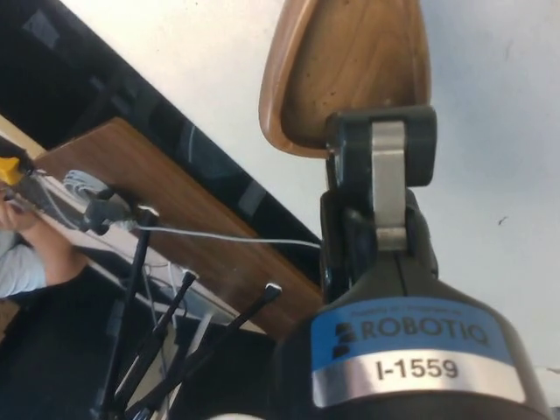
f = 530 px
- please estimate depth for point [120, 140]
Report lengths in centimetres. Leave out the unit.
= 72.6
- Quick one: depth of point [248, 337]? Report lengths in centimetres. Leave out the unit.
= 139.8
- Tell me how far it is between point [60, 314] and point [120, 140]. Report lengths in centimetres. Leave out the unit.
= 218.0
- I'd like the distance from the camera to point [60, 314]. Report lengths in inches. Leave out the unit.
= 103.9
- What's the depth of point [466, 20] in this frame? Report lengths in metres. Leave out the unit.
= 0.296
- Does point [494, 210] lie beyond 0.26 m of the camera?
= yes
